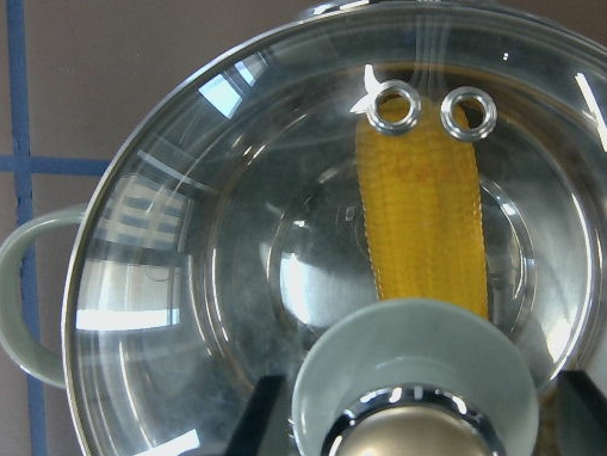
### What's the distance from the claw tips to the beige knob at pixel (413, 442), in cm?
Estimated at 3.2 centimeters.

